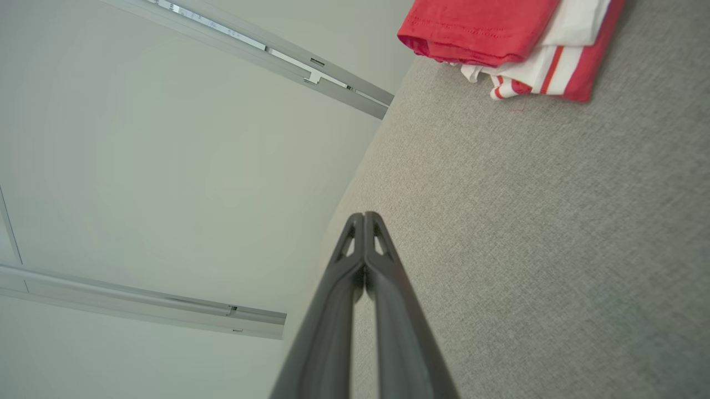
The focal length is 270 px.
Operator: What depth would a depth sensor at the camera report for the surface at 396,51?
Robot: 68.0 centimeters.
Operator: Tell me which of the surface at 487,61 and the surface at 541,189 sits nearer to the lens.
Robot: The surface at 541,189.
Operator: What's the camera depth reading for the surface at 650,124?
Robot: 12.2 centimeters.
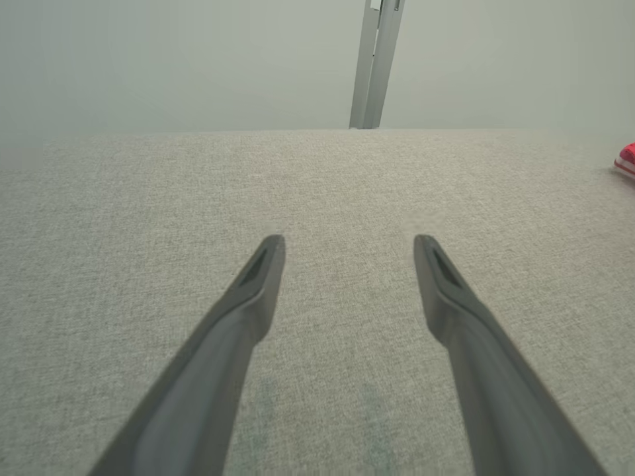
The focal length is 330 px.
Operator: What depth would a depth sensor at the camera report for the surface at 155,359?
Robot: 15.1 centimeters.
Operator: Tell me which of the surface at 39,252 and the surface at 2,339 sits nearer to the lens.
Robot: The surface at 2,339.
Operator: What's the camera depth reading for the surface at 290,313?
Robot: 17.2 centimeters.
